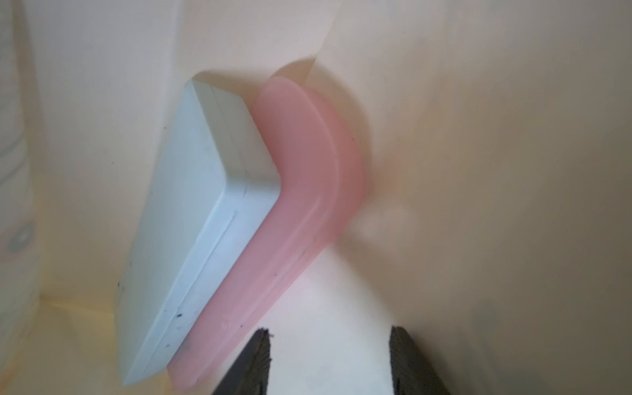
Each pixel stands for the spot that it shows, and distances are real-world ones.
Input: For the log: distance between the point at [199, 222] and the point at [212, 50]? Roughly is fine.
Output: 0.06 m
Input: How far back from the point at [276, 288] is the point at [276, 383] along the optical axis? Roughly is fine.
Output: 0.04 m
Input: Could you tell me how far apart the point at [276, 288] and the point at [282, 121] really are? Roughly is fine.
Output: 0.06 m
Input: Quick one: depth of the point at [198, 230]? Roughly is fine.
Output: 0.11 m
Input: Checking: how far is the point at [282, 121] from my camera right now? Roughly is fine.
Output: 0.11 m
Input: how far between the point at [276, 383] and the point at [198, 230]
Roughly is fine.
Output: 0.09 m
Input: Tell me the distance from the viewpoint to the point at [233, 250]. Roughly is fine.
Output: 0.11 m
